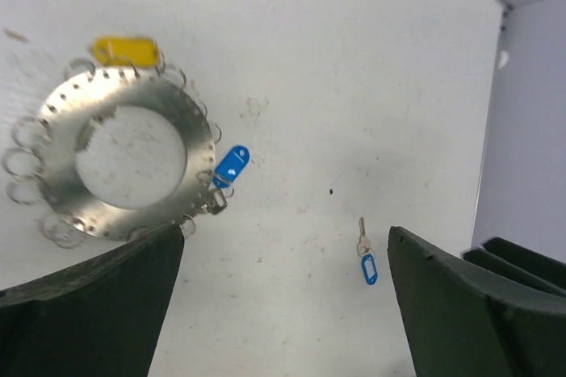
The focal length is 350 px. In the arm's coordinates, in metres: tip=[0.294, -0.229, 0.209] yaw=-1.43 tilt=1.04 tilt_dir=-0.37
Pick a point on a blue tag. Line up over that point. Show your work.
Blue tag: pixel (367, 258)
Going straight down, the gripper lands at: (145, 205)
Gap right in the picture ≈ 0.297 m
Gap up in the picture ≈ -0.087 m
Picture right, in the arm's axes = (cos(yaw), sin(yaw)) = (cos(-1.43), sin(-1.43)) = (0.140, -0.990)
Picture up, in the arm's axes = (-sin(yaw), cos(yaw)) = (0.990, 0.140)
Move = gap right × picture right + gap up × picture up = 0.297 × (0.140, -0.990) + (-0.087) × (0.990, 0.140) = (-0.045, -0.306) m
New position = tip + move = (0.294, -0.229) + (-0.045, -0.306) = (0.249, -0.535) m
Length of the move = √((-0.045)² + (-0.306)²) = 0.309 m
Lined up to begin with (within 0.02 m)? 0.309 ≥ 0.02, so no
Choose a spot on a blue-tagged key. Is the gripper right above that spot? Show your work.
Blue-tagged key: pixel (234, 161)
Going straight down, the gripper lands at: (145, 205)
Gap right in the picture ≈ 0.087 m
Gap up in the picture ≈ 0.041 m
Picture right, in the arm's axes = (cos(yaw), sin(yaw)) = (cos(-1.43), sin(-1.43)) = (0.140, -0.990)
Picture up, in the arm's axes = (-sin(yaw), cos(yaw)) = (0.990, 0.140)
Move = gap right × picture right + gap up × picture up = 0.087 × (0.140, -0.990) + 0.041 × (0.990, 0.140) = (0.053, -0.080) m
New position = tip + move = (0.294, -0.229) + (0.053, -0.080) = (0.347, -0.309) m
Length of the move = √(0.053² + (-0.080)²) = 0.096 m
Lined up (within 0.02 m)? 0.096 ≥ 0.02, so no
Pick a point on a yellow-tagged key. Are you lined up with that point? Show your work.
Yellow-tagged key: pixel (118, 51)
Going straight down, the gripper lands at: (145, 205)
Gap right in the picture ≈ -0.021 m
Gap up in the picture ≈ 0.128 m
Picture right, in the arm's axes = (cos(yaw), sin(yaw)) = (cos(-1.43), sin(-1.43)) = (0.140, -0.990)
Picture up, in the arm's axes = (-sin(yaw), cos(yaw)) = (0.990, 0.140)
Move = gap right × picture right + gap up × picture up = -0.021 × (0.140, -0.990) + 0.128 × (0.990, 0.140) = (0.124, 0.039) m
New position = tip + move = (0.294, -0.229) + (0.124, 0.039) = (0.418, -0.190) m
Length of the move = √(0.124² + 0.039²) = 0.130 m
Lined up (within 0.02 m)? 0.130 ≥ 0.02, so no
